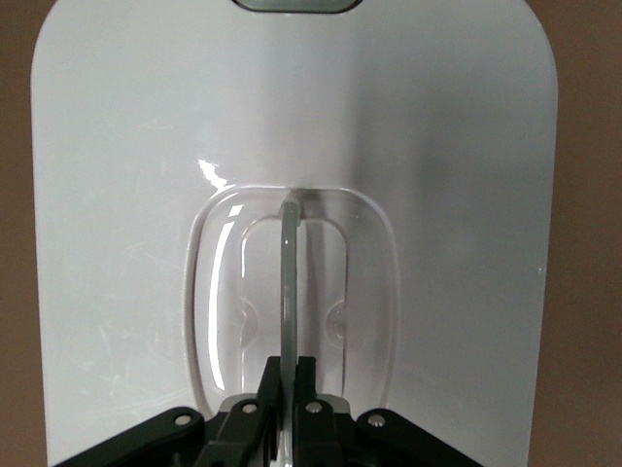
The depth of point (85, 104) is 20.5 centimetres.
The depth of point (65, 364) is 21.8 centimetres.
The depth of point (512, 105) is 19.6 centimetres.
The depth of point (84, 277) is 21.4 centimetres.
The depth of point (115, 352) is 21.9 centimetres.
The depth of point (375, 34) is 19.3 centimetres.
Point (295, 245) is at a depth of 19.5 centimetres.
